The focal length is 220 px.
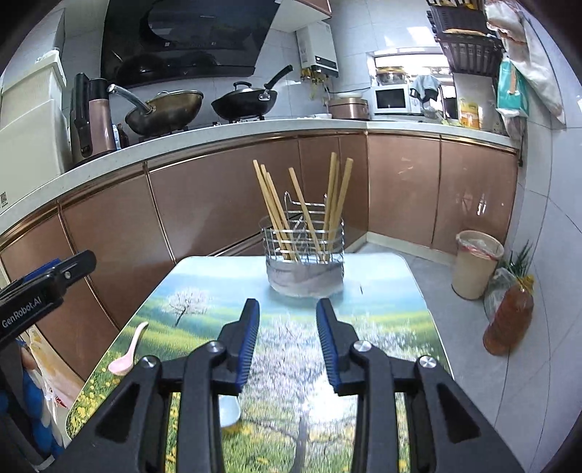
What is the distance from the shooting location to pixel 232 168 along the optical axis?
636 millimetres

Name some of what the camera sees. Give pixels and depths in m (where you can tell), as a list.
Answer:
- wire utensil holder [305,262]
- oil bottle [509,317]
- bin [477,264]: 0.735 m

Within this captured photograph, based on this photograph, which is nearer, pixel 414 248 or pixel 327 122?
pixel 327 122

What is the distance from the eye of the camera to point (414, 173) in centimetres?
102.8

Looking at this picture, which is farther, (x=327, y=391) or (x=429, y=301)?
(x=429, y=301)

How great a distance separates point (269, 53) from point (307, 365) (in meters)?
1.705

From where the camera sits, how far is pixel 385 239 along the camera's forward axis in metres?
1.355

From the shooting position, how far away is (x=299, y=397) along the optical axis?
9.24 inches

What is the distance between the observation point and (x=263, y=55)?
3.574 feet

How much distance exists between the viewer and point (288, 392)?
24.3 cm

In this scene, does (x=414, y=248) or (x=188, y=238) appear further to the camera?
(x=414, y=248)

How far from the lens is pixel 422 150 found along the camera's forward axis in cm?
93.5

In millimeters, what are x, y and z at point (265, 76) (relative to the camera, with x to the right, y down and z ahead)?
(-151, -1108, 1162)

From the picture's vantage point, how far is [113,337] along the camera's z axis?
465 mm

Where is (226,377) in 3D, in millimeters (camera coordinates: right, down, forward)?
(-22, 47, 67)

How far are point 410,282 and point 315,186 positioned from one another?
637mm

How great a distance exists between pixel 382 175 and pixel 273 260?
1.073 m

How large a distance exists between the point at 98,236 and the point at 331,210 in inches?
21.50
